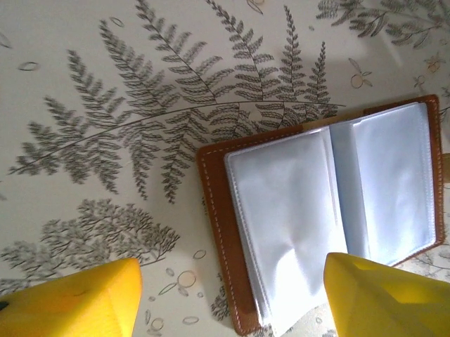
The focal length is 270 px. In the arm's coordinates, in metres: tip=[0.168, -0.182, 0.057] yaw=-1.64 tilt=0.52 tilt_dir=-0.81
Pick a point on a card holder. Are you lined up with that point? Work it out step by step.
Card holder: pixel (211, 154)
Going straight down, the gripper lands at: (199, 232)
Error right in the picture ~ 0.005 m
Error up in the picture ~ 0.038 m
Picture right, in the arm's axes = (cos(yaw), sin(yaw)) = (cos(-1.64), sin(-1.64)) = (-0.069, -0.998)
Picture up, in the arm's axes = (-sin(yaw), cos(yaw)) = (0.998, -0.069)
Move = error right * picture right + error up * picture up = 0.005 * (-0.069, -0.998) + 0.038 * (0.998, -0.069) = (0.038, -0.008) m
New position = tip + move = (0.168, -0.182) + (0.038, -0.008) = (0.206, -0.190) m
Length of the move = sqrt(0.038**2 + (-0.008)**2) = 0.039 m
Lined up (within 0.02 m)? 0.039 >= 0.02, so no
